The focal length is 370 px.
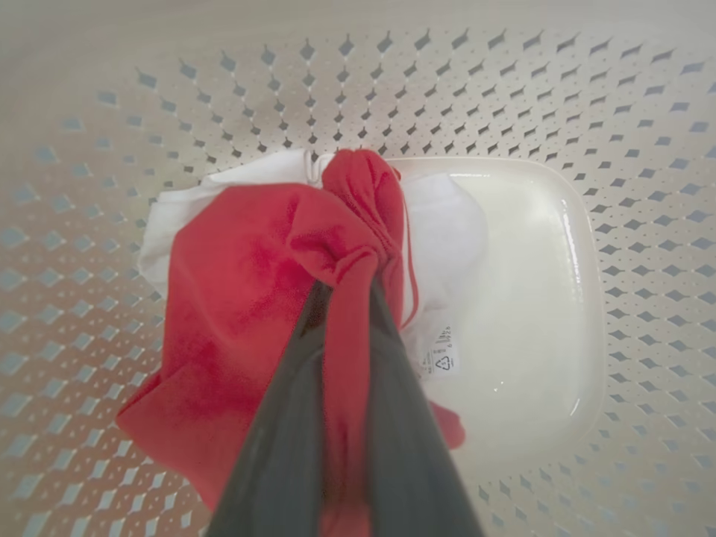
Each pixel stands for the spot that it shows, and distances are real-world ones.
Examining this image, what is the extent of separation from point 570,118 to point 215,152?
0.541 ft

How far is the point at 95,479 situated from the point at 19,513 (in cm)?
3.3

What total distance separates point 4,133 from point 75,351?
0.081 meters

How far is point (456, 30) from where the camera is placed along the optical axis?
118mm

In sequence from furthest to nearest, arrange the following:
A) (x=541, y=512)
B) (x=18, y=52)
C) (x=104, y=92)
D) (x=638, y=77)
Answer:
(x=541, y=512), (x=638, y=77), (x=104, y=92), (x=18, y=52)

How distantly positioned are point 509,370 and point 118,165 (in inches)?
9.09

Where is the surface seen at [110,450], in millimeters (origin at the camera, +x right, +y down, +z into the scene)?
(-103, 76, 151)

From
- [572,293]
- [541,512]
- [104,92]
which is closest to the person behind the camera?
[104,92]

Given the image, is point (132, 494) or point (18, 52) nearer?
point (18, 52)

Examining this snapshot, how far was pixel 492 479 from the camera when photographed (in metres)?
0.214

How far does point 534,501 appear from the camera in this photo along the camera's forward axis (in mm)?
199

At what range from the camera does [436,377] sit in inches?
8.91

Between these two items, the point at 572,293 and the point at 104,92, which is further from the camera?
the point at 572,293

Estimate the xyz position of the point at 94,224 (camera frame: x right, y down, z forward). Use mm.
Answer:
(-102, -17, 139)

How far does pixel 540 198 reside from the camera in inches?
8.84

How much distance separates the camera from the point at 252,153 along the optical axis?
0.179 m

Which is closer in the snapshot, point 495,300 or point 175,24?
point 175,24

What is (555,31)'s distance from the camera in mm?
118

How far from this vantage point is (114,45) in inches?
3.99

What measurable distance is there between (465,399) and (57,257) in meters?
0.217

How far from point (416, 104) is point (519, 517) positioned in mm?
212

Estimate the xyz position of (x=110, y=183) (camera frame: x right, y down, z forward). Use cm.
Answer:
(-9.6, -3.3, 13.9)

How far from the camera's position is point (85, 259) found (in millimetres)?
139
